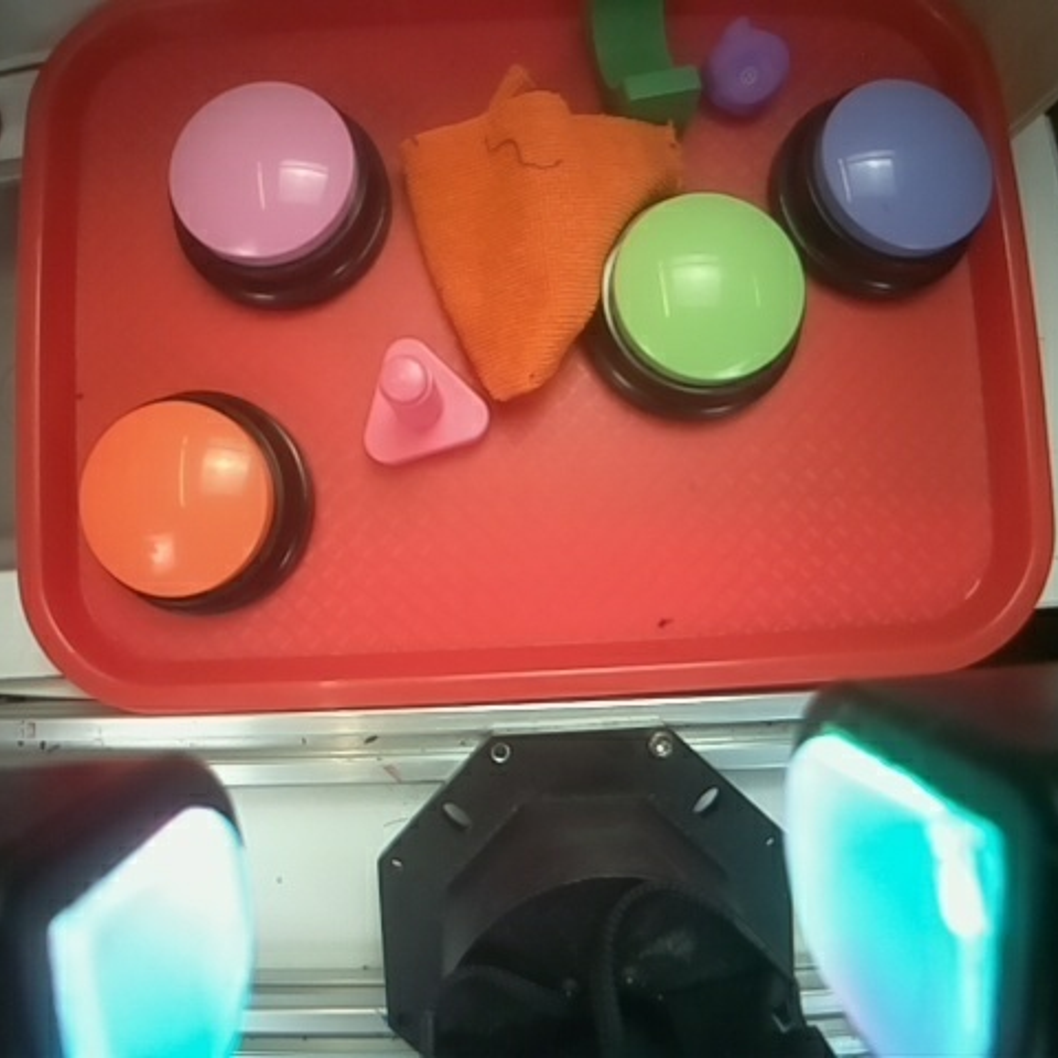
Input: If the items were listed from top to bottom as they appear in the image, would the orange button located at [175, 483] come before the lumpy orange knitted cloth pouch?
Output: no
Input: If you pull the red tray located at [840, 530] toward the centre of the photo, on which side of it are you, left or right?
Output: left
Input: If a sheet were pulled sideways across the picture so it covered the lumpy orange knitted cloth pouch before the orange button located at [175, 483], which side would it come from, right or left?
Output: right
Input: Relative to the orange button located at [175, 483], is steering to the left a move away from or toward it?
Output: toward
